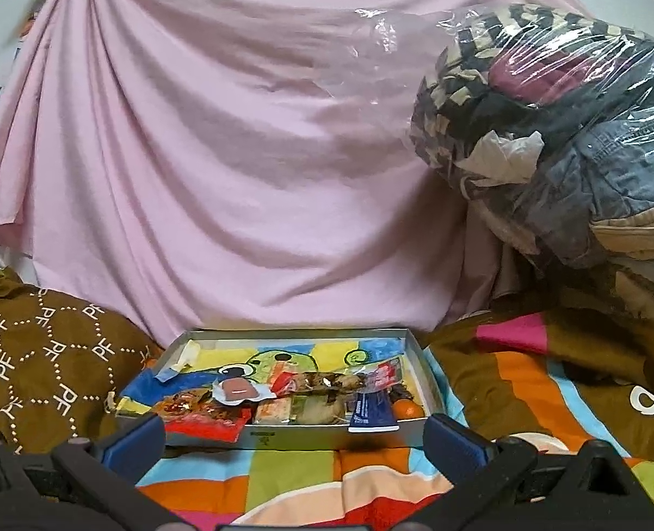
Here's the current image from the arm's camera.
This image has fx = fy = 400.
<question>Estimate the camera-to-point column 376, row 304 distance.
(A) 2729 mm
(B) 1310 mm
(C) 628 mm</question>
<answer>(C)</answer>
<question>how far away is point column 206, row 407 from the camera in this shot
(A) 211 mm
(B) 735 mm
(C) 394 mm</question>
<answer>(C)</answer>
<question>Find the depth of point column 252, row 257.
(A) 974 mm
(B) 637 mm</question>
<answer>(B)</answer>
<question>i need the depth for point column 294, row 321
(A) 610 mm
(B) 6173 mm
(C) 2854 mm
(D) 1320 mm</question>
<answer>(A)</answer>
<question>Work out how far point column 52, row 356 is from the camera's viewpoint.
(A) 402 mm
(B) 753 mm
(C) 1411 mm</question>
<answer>(A)</answer>
